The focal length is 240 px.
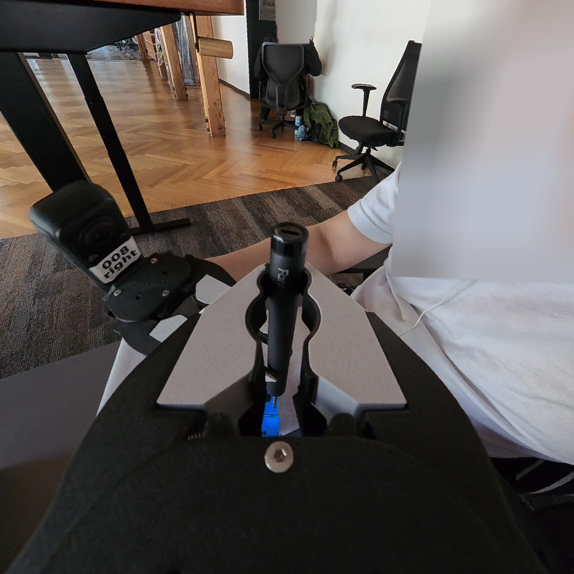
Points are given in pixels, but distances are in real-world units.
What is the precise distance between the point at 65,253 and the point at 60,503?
0.158m

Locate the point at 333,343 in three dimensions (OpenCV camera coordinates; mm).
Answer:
(16, 19, 81)

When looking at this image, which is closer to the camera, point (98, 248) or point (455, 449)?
point (455, 449)

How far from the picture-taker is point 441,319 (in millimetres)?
304

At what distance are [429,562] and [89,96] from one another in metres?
1.693

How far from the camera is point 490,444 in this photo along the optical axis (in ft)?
0.984

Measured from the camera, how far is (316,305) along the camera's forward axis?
0.099 m

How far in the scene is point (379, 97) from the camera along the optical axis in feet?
8.058

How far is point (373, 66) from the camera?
7.916 ft

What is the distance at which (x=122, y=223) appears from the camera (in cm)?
17.7

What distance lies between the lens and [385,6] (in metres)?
2.153

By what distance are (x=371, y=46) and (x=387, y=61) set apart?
0.285 metres

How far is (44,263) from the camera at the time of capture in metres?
1.421

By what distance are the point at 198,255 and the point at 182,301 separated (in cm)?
142.1

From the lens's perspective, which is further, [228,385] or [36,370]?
[36,370]

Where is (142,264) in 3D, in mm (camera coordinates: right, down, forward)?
(-131, -20, 219)

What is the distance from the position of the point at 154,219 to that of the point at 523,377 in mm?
2046

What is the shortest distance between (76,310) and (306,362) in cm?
154.5

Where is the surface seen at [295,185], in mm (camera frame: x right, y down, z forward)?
(83, -960, 2307)

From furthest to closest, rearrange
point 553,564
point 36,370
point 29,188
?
point 29,188
point 36,370
point 553,564

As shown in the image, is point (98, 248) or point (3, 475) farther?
point (3, 475)

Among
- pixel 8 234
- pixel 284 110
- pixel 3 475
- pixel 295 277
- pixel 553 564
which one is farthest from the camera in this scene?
pixel 284 110

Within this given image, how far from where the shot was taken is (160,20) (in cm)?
38.8
